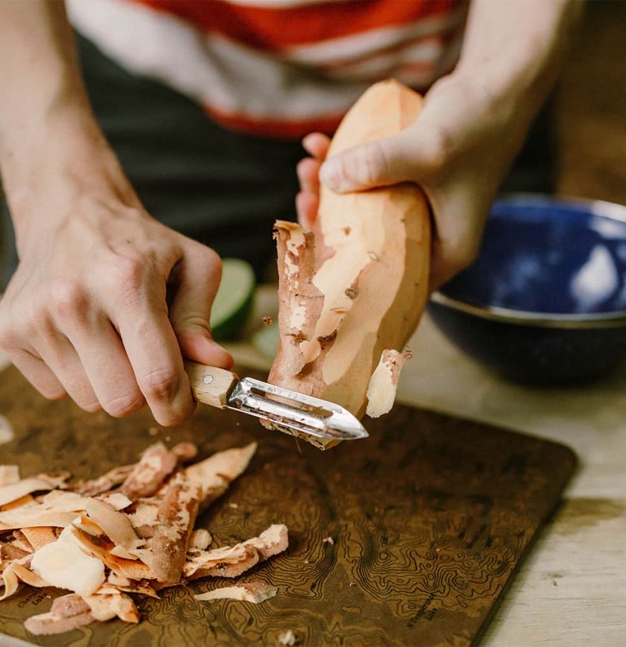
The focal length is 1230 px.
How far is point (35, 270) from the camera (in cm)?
58.1
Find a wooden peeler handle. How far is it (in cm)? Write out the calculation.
Location: (210, 383)
Endpoints: (185, 368), (229, 394)
Size in the image = √((229 − 185)² + (394 − 368)²) = 51 px
Physical size ≈ 2.3 cm
Depth = focal length × physical size ÷ size in the image = 1230 × 2.3 ÷ 51 = 55.5 cm
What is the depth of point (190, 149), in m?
0.88
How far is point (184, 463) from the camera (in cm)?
64.1
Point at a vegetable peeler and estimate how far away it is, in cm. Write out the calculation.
Location: (273, 403)
Endpoints: (189, 377), (367, 433)
Size in the image = √((367 − 189)² + (433 − 377)²) = 187 px
Physical size ≈ 8.1 cm
Depth = focal length × physical size ÷ size in the image = 1230 × 8.1 ÷ 187 = 53.3 cm
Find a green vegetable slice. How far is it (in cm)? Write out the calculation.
Location: (233, 299)
Endpoints: (222, 341), (241, 260)
Size in the image = √((241 − 222)² + (341 − 260)²) = 83 px
Physical size ≈ 5.1 cm
Depth = focal length × physical size ÷ size in the image = 1230 × 5.1 ÷ 83 = 75.6 cm
